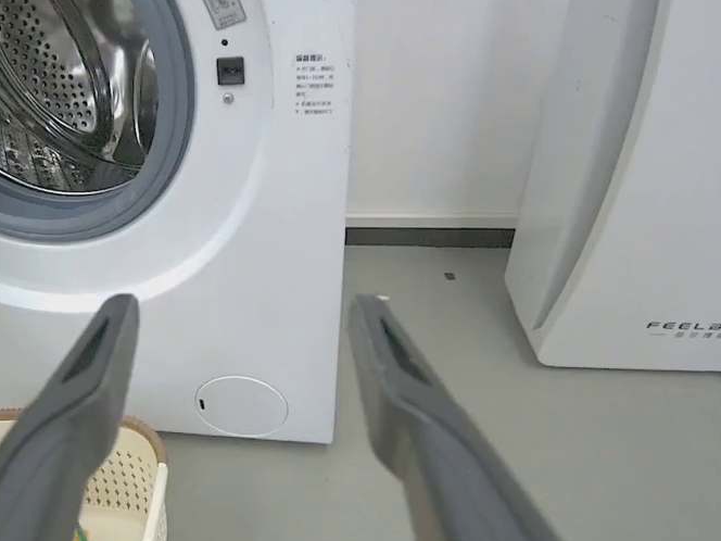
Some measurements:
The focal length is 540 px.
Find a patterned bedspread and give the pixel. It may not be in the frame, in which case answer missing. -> missing
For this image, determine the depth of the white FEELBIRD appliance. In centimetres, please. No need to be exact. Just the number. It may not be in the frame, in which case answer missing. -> 65
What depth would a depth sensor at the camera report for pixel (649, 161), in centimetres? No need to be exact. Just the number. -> 65
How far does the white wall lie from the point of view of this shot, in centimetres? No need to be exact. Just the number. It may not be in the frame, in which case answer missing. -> 93
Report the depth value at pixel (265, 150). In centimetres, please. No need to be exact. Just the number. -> 46
